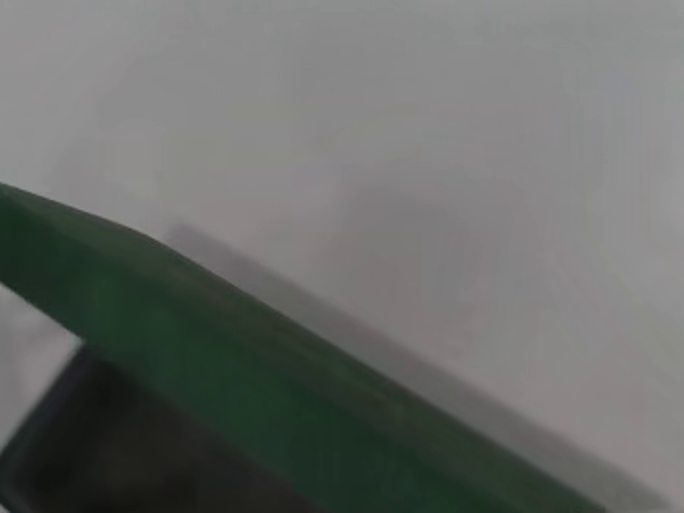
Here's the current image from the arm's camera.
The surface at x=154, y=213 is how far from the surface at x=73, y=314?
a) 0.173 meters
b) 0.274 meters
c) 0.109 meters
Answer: c
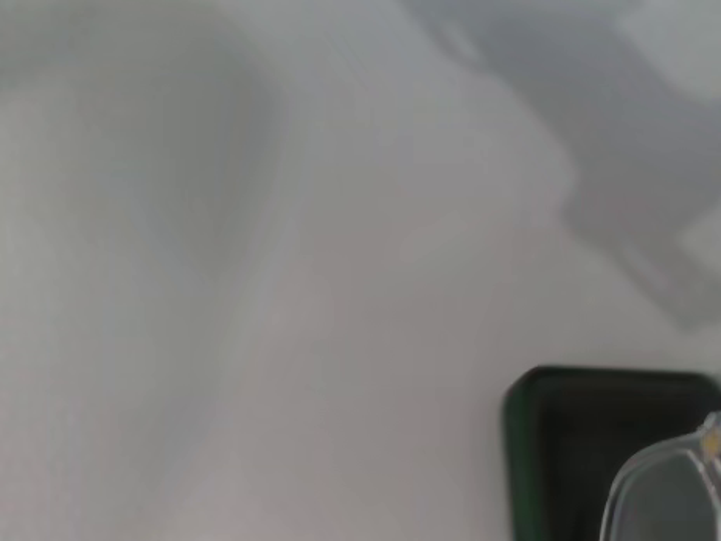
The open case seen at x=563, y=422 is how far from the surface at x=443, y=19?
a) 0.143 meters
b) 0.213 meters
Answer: a
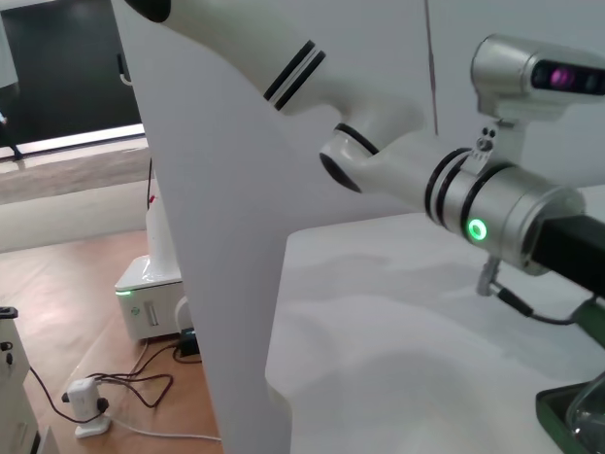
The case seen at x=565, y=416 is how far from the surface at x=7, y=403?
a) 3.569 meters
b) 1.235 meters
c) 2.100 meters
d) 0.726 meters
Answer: b
